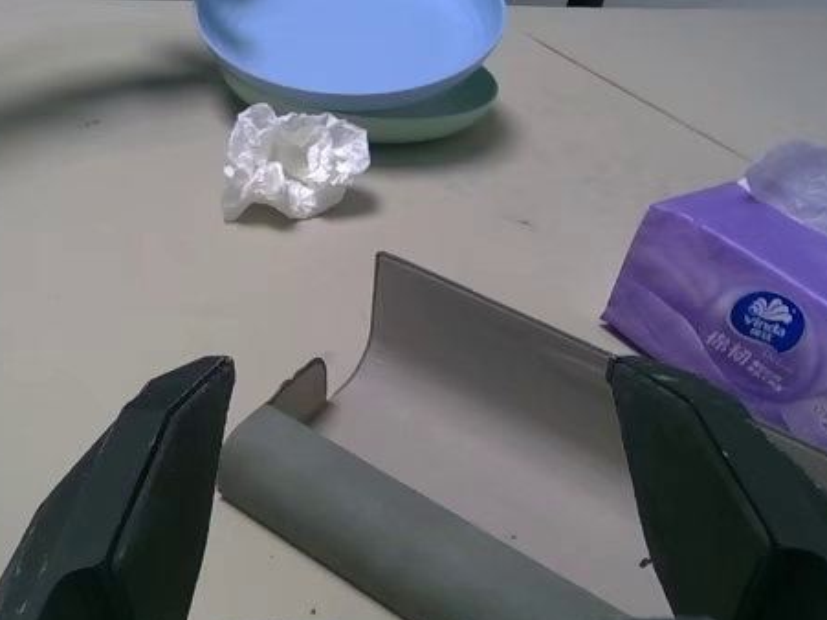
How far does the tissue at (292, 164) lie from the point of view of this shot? Roughly 37.1 centimetres
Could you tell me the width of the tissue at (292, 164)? Roughly 7.0 centimetres
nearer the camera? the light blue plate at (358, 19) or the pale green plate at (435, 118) The pale green plate
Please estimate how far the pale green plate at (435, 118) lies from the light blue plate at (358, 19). Roughly 12.2 centimetres
